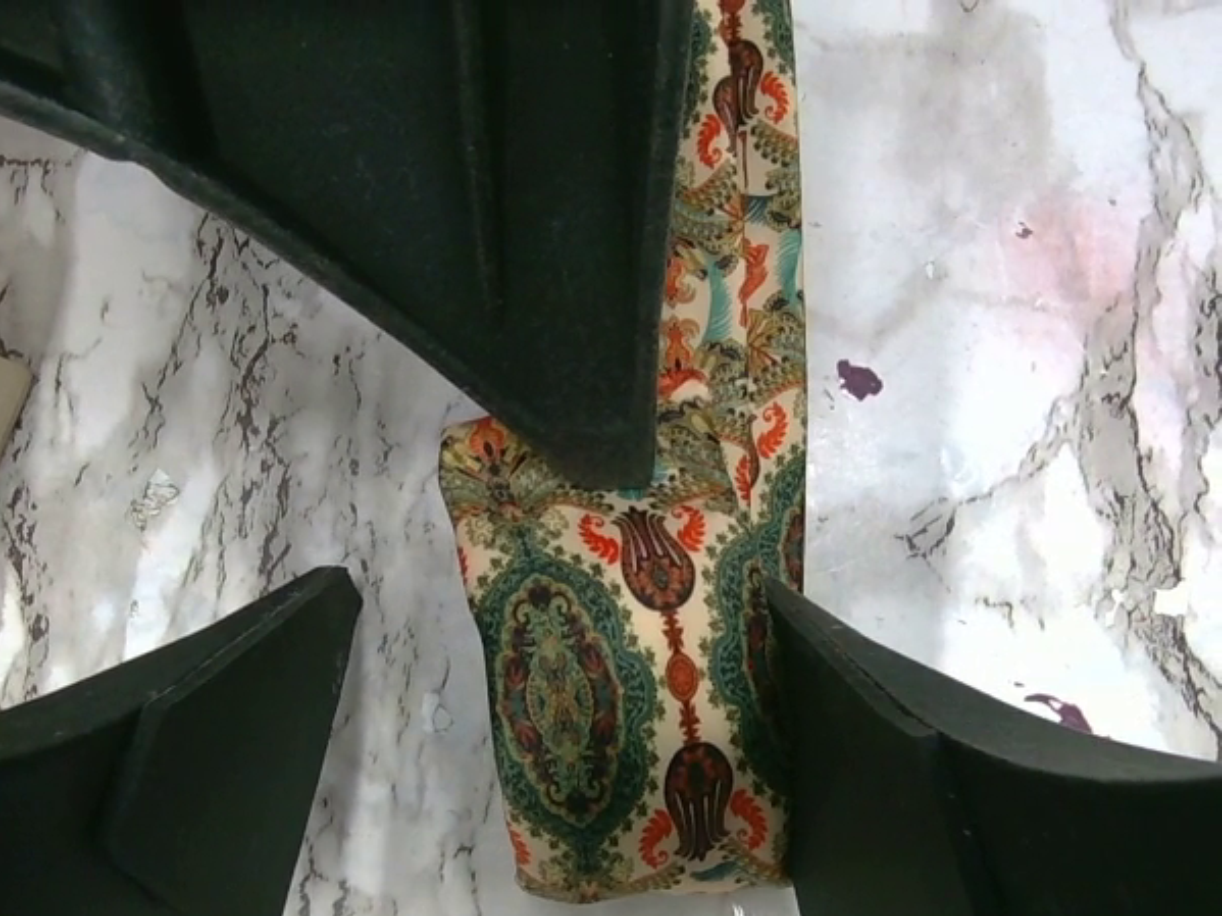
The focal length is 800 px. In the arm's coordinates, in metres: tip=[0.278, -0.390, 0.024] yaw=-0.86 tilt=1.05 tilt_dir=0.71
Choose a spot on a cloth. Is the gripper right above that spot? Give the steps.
Cloth: at (617, 602)
Where the gripper would land: (540, 599)
Offset right in the picture: about 0.012 m
Offset up in the picture: about -0.003 m
Picture right, in the arm's axes = (cos(yaw), sin(yaw)) = (cos(-0.86), sin(-0.86)) = (0.652, -0.758)
Picture up, in the arm's axes = (-sin(yaw), cos(yaw)) = (0.758, 0.652)
Move = offset right * picture right + offset up * picture up = 0.012 * (0.652, -0.758) + (-0.003) * (0.758, 0.652) = (0.006, -0.011) m
Goal = tip + move = (0.278, -0.390) + (0.006, -0.011) = (0.284, -0.401) m
Length of the move = sqrt(0.006^2 + (-0.011)^2) = 0.013 m
Lined up (within 0.02 m)? 0.013 < 0.02, so yes
